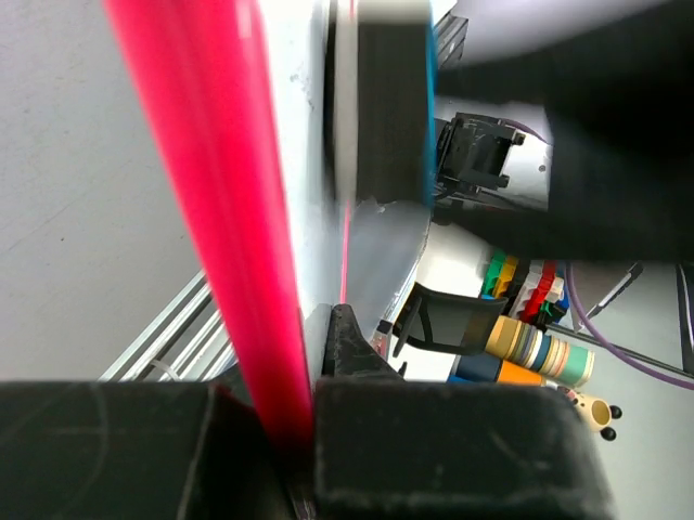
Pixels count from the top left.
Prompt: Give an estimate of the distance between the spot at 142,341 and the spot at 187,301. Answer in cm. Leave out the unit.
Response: 3.9

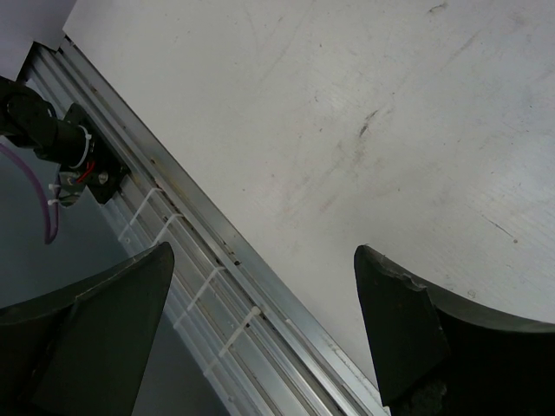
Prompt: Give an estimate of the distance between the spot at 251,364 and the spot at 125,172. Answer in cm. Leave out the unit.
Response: 31.3

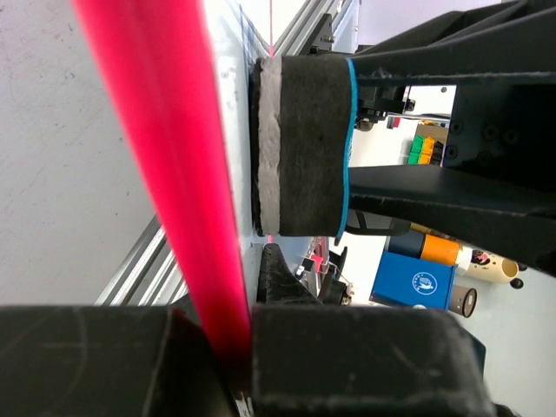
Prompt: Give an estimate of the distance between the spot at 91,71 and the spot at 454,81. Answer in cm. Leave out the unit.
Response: 18.1

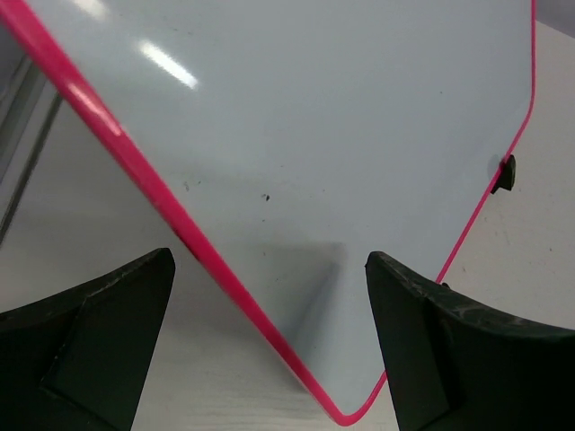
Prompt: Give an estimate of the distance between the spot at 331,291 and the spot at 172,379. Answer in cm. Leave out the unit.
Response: 10.9

